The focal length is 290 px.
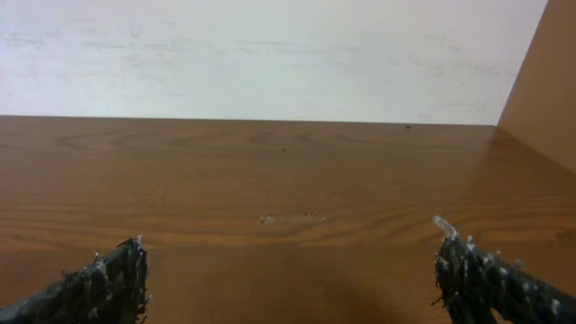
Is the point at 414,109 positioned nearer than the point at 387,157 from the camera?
No

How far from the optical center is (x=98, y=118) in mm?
568

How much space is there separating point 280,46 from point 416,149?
1.039 ft

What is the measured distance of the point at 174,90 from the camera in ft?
1.828

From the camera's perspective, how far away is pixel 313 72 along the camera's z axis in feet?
1.865

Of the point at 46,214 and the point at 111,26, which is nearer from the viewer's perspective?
the point at 46,214

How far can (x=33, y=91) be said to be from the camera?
538 millimetres

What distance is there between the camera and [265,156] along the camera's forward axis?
48.7 centimetres

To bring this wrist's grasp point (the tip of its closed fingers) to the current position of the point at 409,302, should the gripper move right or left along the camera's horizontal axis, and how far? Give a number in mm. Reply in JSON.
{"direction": "right", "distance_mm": 116}

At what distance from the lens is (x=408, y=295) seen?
0.277 meters

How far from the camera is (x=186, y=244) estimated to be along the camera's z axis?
314 millimetres

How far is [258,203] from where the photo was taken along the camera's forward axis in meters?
0.380

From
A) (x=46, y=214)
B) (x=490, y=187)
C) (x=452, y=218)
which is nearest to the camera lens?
(x=46, y=214)

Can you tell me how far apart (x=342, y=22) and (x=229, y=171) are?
34.0 centimetres

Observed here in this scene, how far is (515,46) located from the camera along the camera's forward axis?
23.10 inches

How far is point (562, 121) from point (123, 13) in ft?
2.619

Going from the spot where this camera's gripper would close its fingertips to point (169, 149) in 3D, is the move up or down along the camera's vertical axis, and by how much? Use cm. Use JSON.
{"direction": "up", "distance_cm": 5.3}

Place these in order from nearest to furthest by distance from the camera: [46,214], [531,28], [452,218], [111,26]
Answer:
[46,214], [452,218], [111,26], [531,28]

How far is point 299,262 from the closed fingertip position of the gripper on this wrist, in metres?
0.221

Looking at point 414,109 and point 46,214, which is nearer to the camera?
point 46,214

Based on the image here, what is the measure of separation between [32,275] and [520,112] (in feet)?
2.735

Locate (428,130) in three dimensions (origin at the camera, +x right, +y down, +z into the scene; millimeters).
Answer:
(308, -66, 625)

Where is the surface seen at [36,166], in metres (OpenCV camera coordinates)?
(-0.361, 0.008, 0.419)

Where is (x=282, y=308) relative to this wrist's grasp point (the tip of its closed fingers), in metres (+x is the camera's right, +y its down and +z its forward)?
(-0.003, 0.097, 0.164)

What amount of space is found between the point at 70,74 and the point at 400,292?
0.628 meters

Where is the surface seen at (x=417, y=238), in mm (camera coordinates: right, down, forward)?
(156, 92, 343)

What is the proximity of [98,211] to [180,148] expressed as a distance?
0.558 feet
